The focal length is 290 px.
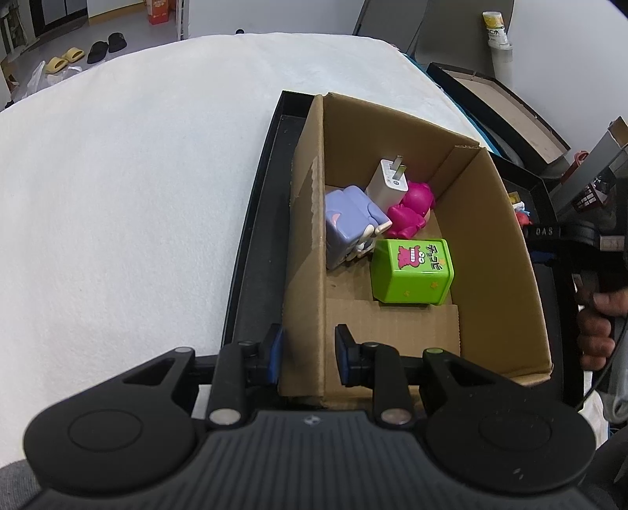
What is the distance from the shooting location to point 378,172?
23.3 cm

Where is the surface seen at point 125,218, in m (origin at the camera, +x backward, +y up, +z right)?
(-0.220, 0.038, -0.165)

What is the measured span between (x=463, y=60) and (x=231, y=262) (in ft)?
2.950

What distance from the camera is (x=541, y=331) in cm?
14.5

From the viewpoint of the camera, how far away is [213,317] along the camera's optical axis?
202mm

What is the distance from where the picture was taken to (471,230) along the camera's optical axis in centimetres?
22.6

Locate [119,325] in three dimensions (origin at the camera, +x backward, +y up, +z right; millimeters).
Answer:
(-181, -47, -143)

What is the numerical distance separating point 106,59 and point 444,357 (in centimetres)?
187.2

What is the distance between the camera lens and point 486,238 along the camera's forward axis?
0.682 ft

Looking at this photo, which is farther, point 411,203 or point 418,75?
point 418,75

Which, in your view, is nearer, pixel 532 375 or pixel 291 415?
pixel 291 415

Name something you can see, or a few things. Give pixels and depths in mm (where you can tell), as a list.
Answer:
- cardboard box (506,251): 185 mm
- green cube toy (412,273): 194 mm
- black tray (255,220)
- lilac toy (349,224): 194 mm
- white cloth-covered table (129,177): 240 mm
- white charger (387,181): 222 mm

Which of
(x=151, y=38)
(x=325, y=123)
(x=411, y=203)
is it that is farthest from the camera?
(x=151, y=38)

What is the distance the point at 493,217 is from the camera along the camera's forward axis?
20.0 centimetres

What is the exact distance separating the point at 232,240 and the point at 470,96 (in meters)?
0.581

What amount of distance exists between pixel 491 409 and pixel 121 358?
0.714 feet

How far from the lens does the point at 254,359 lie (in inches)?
3.87

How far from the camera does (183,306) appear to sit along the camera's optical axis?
0.200 meters
